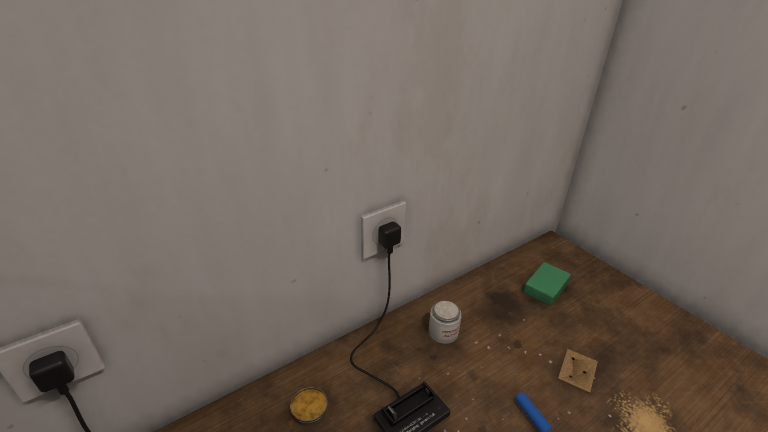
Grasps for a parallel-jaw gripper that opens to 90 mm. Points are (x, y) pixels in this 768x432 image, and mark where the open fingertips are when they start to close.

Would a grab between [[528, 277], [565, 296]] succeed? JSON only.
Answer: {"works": true}

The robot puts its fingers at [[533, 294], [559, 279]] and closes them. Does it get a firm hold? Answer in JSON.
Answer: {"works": false, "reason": "too_narrow"}

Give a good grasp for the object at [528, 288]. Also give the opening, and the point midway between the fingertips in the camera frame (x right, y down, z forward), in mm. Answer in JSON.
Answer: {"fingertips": [[526, 278], [567, 296]], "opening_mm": 85, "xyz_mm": [329, 145, 896]}

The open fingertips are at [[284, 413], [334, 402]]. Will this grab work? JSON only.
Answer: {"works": true}

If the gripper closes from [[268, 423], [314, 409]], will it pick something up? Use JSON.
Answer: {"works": false, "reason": "finger_hits_object"}

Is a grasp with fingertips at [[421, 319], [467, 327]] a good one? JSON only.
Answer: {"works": true}

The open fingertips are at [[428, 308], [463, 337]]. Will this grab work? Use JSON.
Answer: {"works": true}

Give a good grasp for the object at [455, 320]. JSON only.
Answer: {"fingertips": [[423, 320], [465, 327]]}

